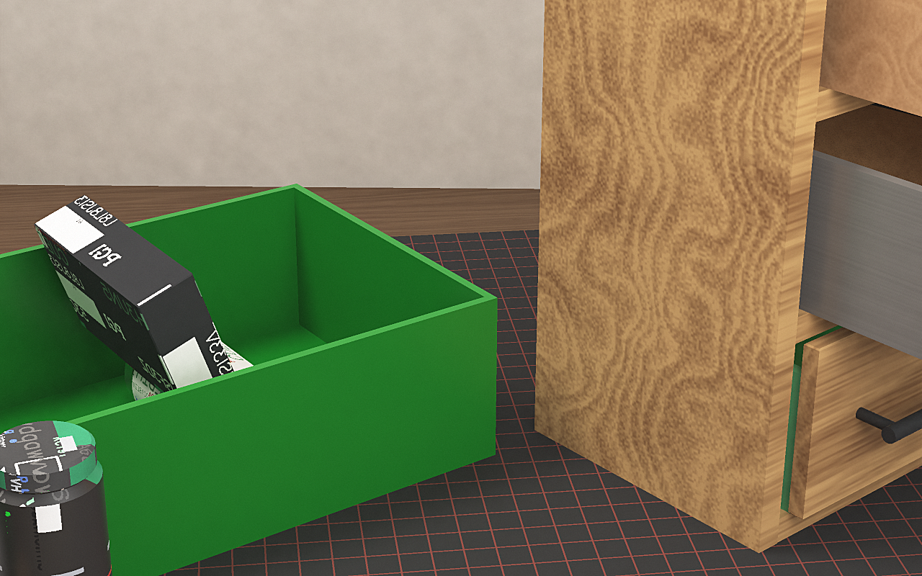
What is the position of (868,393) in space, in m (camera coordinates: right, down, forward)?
(0.258, 0.067, 1.115)

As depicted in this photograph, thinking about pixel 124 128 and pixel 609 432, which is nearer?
pixel 609 432

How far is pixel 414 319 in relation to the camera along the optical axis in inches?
45.06

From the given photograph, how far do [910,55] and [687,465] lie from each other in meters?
0.319

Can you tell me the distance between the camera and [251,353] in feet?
4.464

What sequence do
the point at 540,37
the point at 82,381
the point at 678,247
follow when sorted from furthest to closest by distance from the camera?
the point at 540,37 → the point at 82,381 → the point at 678,247

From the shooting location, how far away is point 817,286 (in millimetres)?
1053

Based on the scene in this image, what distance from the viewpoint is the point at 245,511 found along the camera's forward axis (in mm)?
1111

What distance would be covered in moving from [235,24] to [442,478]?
2.282 m

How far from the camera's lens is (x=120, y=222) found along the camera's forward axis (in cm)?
118.4

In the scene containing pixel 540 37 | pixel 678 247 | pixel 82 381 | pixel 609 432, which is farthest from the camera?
pixel 540 37

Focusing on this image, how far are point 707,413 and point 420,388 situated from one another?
189 mm

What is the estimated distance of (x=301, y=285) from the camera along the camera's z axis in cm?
138.9

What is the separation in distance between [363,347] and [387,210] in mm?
2259

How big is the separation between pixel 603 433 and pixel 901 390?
200 mm

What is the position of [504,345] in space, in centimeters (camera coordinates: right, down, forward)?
(3.4, 4.5, 138.2)

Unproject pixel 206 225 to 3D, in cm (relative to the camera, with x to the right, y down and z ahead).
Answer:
(-19.1, -4.7, 132.4)

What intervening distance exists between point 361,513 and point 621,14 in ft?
1.191

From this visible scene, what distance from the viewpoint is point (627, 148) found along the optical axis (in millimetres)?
1106

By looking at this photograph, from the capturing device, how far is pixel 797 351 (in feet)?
4.353

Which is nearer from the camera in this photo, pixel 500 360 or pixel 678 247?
pixel 678 247

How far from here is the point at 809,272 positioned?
1.055 m
